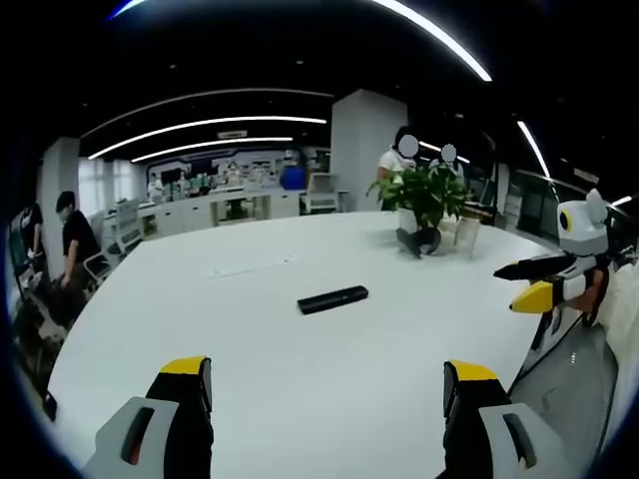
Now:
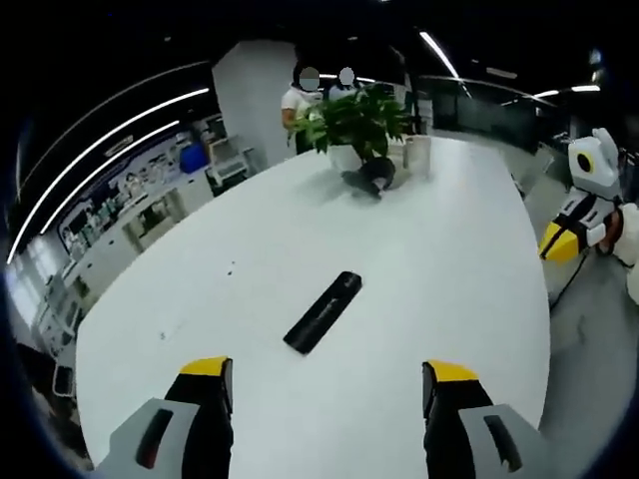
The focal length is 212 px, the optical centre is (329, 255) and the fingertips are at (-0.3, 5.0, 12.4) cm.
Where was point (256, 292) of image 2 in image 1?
[296, 275]
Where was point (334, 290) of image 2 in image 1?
[348, 292]
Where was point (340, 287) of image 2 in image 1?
[352, 292]
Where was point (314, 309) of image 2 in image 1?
[328, 295]
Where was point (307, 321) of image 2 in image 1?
[320, 299]
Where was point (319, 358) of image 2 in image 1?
[315, 321]
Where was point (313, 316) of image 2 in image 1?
[325, 298]
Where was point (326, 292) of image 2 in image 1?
[342, 291]
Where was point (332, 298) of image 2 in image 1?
[344, 296]
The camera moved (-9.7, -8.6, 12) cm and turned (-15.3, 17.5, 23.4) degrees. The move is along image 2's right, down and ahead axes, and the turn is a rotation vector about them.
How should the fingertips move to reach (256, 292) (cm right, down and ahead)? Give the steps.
Same point in image 1: (296, 275)
Lens distortion: small
With the camera's turn undone = (296, 275) rotated by (15.3, -17.5, -23.4) degrees = (226, 245)
Disparity in y = 245 - 292 = -47 px
Pixels from centre = 245 - 255 = -10 px
Depth = (focal length * move down - pixels from centre * move ahead) / disparity = (212 * (-8.6) - (-10) * 12) / (-47) = (-1823.2 - (-120)) / (-47) = -1703.2 / (-47) = 36.2 cm
Right of the camera ≈ -13.3 cm
Down from the camera ≈ 6.7 cm
Offset = (right, down, depth) - fingertips = (-13.3, 6.7, 36.2) - (-0.3, 5.0, 12.4) = (-13.0, 1.7, 23.8) cm
Between the fingers? no
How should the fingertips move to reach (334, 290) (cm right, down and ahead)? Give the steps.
Same point in image 1: (348, 292)
Lens distortion: small
With the camera's turn undone = (348, 292) rotated by (15.3, -17.5, -23.4) degrees = (286, 239)
Disparity in y = 239 - 290 = -51 px
Pixels from centre = 239 - 255 = -16 px
Depth = (focal length * move down - pixels from centre * move ahead) / disparity = (212 * (-8.6) - (-16) * 12) / (-51) = (-1823.2 - (-192)) / (-51) = -1631.2 / (-51) = 32.0 cm
Right of the camera = (x - centre x) * depth / focal length = (334 - 329) * 32.0 / 212 = 0.8 cm
Down from the camera = (y - centre y) * depth / focal length = (290 - 255) * 32.0 / 212 = 5.3 cm
Offset = (right, down, depth) - fingertips = (0.8, 5.3, 32.0) - (-0.3, 5.0, 12.4) = (1.1, 0.3, 19.6) cm
Between the fingers? no
